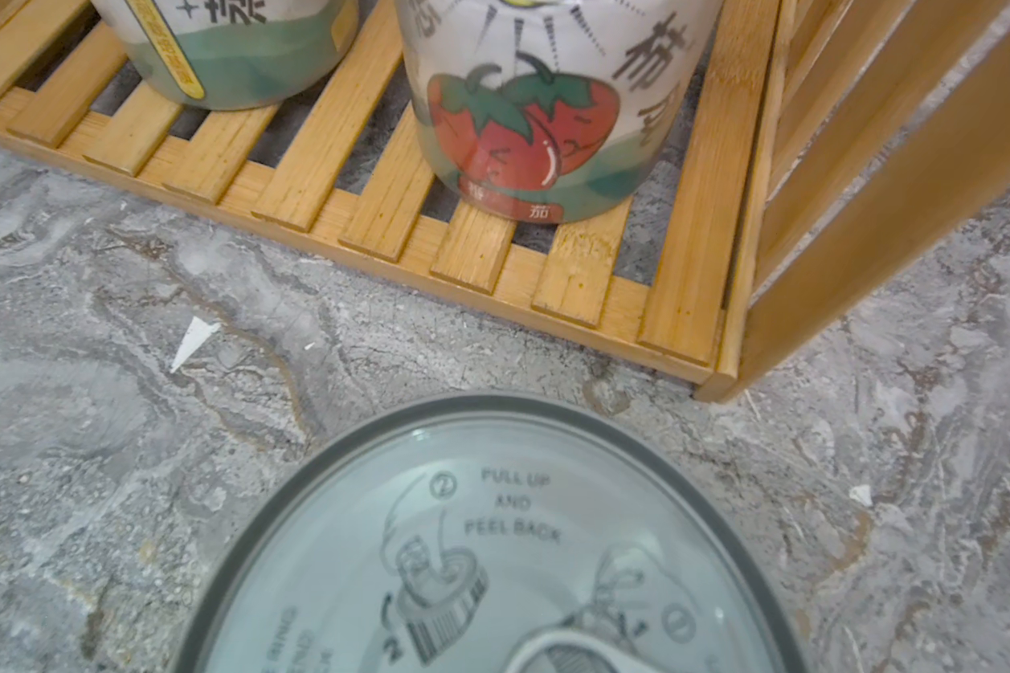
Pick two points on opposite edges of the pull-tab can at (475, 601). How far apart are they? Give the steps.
Real size ≈ 7.4 cm
Edge pixels: (201, 601), (775, 601)
Size in pixels = 775 - 201 = 574 px
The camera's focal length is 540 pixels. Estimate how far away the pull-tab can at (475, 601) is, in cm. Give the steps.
Depth = focal length * real size / size in pixels = 540 * 7.4 / 574 = 7.0 cm
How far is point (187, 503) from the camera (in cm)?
15.5
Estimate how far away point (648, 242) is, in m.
0.19
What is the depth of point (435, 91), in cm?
13.7
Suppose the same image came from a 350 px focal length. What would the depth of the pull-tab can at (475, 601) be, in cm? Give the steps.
Depth = focal length * real size / size in pixels = 350 * 7.4 / 574 = 4.5 cm
